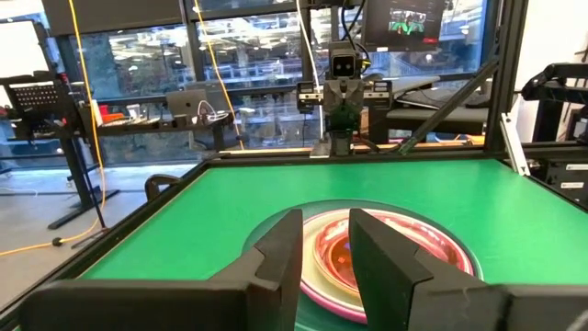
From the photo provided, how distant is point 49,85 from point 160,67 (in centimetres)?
153.6

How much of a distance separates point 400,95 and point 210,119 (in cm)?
153.3

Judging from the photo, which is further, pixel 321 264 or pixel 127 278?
pixel 127 278

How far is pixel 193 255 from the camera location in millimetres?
416

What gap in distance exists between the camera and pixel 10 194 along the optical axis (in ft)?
10.54

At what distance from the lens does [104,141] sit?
3611mm

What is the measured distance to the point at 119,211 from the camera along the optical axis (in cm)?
254.9

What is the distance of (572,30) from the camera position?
7.122ft

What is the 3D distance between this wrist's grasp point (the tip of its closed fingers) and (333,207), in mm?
320

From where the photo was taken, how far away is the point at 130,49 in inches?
131.40

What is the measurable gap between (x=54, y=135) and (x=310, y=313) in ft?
7.95

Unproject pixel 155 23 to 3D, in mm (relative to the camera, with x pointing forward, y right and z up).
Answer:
(3121, -1491, 1533)

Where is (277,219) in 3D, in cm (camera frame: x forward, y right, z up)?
(38.7, -2.4, -6.6)

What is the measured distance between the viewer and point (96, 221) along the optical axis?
95.60 inches

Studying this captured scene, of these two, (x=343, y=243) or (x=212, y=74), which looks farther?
(x=212, y=74)

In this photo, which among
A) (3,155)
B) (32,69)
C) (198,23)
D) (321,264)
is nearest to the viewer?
(321,264)

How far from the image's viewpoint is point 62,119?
79.44 inches

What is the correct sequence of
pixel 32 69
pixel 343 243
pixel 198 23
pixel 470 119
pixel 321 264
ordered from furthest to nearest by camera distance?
pixel 198 23
pixel 32 69
pixel 470 119
pixel 343 243
pixel 321 264

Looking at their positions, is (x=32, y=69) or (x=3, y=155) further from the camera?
(x=3, y=155)

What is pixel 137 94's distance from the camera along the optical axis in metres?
3.48

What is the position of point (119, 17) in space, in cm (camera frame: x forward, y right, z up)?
(311.5, -187.0, 159.2)

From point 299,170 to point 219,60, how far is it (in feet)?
9.70

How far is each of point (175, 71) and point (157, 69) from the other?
20.9 cm

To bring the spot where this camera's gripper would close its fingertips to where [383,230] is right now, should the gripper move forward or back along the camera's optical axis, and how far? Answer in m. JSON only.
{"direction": "back", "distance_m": 0.024}

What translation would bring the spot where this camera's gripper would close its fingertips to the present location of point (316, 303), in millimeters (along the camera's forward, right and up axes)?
(159, 8, -104)

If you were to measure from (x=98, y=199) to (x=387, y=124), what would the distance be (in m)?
2.83

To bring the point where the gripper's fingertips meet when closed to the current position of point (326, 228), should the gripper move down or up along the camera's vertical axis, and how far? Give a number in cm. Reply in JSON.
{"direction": "down", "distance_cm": 5.4}
